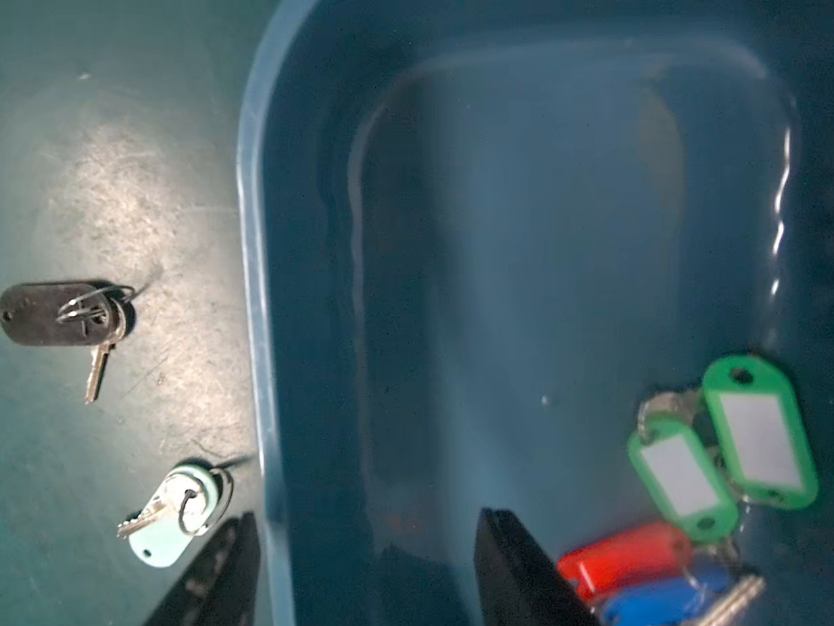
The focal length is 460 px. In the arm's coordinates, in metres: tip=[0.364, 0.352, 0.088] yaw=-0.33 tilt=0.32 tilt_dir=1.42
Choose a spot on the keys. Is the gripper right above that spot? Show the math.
Keys: at (621, 556)
Where the gripper would land: (382, 419)
Error right in the image: about 0.086 m
Error up in the image: about -0.045 m
Image right, in the arm's axes = (cos(yaw), sin(yaw)) = (cos(-0.33), sin(-0.33)) = (0.946, -0.324)
Image up, in the arm's axes = (-sin(yaw), cos(yaw)) = (0.324, 0.946)
Move = error right * image right + error up * image up = 0.086 * (0.946, -0.324) + (-0.045) * (0.324, 0.946) = (0.067, -0.070) m
New position = tip + move = (0.364, 0.352) + (0.067, -0.070) = (0.431, 0.282) m
Distance to move = sqrt(0.067^2 + (-0.070)^2) = 0.097 m
Lined up (within 0.02 m)? 0.097 >= 0.02, so no
